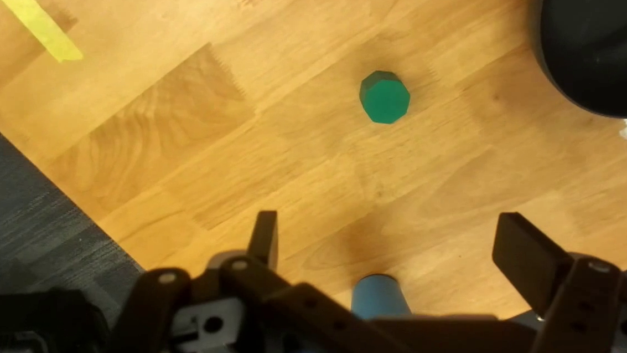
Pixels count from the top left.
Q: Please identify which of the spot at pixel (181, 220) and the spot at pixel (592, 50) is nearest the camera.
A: the spot at pixel (592, 50)
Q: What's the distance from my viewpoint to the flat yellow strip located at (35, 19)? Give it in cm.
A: 36 cm
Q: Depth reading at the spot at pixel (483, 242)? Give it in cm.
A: 45 cm
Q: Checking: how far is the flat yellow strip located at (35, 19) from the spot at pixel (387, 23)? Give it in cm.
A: 31 cm
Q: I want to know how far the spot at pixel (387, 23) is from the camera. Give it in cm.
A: 35 cm
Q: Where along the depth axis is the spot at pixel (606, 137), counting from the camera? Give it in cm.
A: 40 cm
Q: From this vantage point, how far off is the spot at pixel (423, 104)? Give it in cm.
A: 38 cm
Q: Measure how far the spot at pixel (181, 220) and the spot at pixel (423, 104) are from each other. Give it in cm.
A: 28 cm
